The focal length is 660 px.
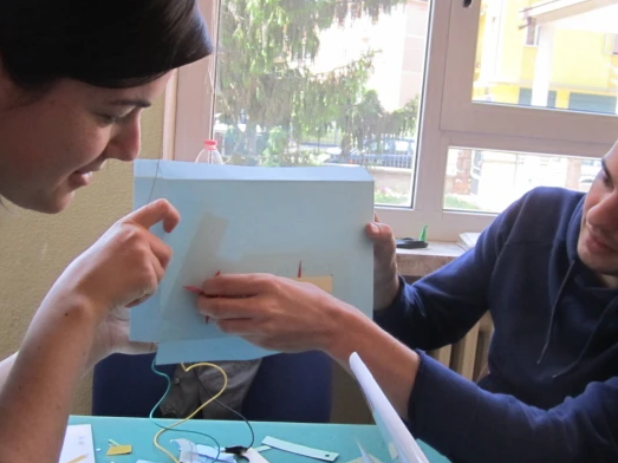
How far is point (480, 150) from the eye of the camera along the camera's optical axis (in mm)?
1873

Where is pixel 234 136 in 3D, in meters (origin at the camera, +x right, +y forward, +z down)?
(-0.20, 1.80, -0.26)

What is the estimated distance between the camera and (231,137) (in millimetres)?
1802

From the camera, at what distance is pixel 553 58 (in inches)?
71.7

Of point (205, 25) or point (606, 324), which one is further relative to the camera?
point (606, 324)

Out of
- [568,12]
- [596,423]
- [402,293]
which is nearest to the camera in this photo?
[596,423]

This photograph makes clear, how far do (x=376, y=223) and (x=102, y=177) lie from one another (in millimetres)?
821

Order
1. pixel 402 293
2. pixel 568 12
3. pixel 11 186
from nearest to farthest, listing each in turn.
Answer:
pixel 11 186, pixel 402 293, pixel 568 12

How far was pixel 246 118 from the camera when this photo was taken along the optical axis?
70.6 inches

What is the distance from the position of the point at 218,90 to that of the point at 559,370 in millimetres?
1131

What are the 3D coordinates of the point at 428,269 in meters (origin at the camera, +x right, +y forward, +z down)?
(0.31, 1.69, 0.10)

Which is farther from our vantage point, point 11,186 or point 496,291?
point 496,291

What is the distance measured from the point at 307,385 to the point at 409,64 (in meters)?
0.92

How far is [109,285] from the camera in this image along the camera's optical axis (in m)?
0.74

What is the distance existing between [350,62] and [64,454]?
48.0 inches

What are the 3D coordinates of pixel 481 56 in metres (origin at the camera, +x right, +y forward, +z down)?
(0.49, 1.82, -0.49)

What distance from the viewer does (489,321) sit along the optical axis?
1.78 meters

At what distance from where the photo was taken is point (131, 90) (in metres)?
0.70

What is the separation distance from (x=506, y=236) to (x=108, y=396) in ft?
2.94

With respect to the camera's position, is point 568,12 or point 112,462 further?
point 568,12

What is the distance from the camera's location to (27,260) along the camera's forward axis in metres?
1.60

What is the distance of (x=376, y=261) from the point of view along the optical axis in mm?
1119

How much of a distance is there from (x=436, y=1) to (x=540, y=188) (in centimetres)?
72
